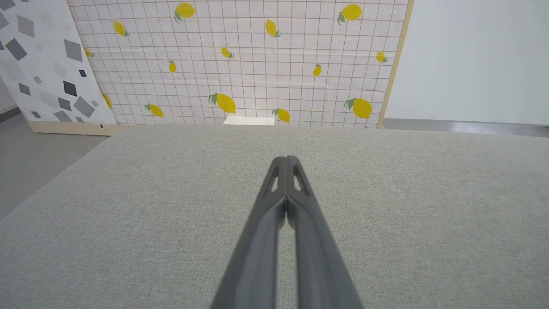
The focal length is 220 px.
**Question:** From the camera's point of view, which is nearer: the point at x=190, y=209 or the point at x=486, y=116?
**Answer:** the point at x=190, y=209

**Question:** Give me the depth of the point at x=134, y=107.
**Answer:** ~104.2 cm

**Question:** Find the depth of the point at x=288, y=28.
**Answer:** ~78.9 cm

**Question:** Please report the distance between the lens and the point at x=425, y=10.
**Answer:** ~85.9 cm

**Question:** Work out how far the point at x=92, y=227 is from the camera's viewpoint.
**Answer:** ~25.6 cm

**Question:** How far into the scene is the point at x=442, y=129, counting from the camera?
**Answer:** ~113.9 cm

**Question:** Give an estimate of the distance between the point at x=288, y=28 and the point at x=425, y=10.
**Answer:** ~59.7 cm

